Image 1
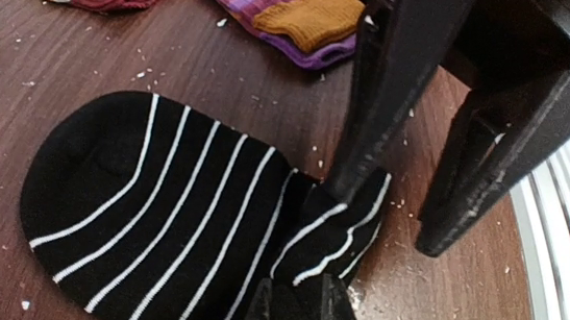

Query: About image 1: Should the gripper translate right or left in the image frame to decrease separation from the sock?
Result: left
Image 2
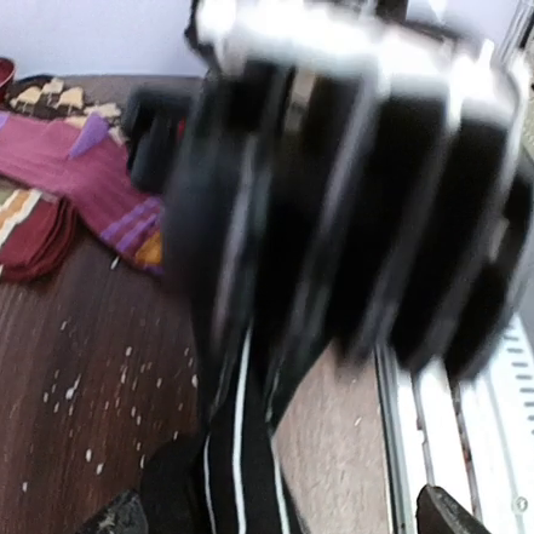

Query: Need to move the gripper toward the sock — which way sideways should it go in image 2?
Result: left
